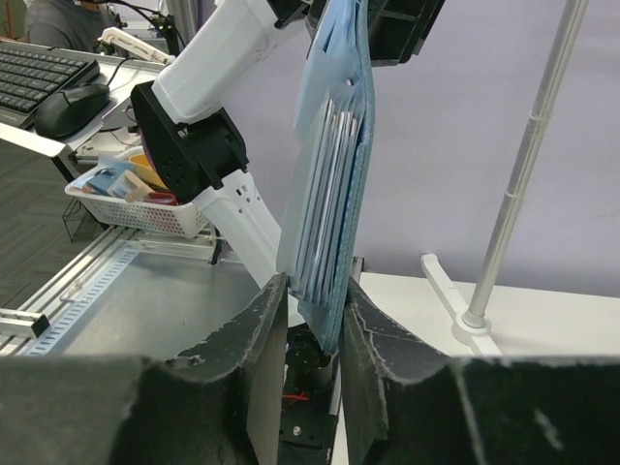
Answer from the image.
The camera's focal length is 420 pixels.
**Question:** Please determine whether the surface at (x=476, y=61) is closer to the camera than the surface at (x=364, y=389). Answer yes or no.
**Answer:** No.

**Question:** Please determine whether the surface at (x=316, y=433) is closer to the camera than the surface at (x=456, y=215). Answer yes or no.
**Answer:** Yes.

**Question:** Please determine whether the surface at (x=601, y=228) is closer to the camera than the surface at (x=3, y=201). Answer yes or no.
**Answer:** Yes.

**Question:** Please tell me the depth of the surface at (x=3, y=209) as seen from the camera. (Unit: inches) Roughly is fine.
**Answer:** 105 in.

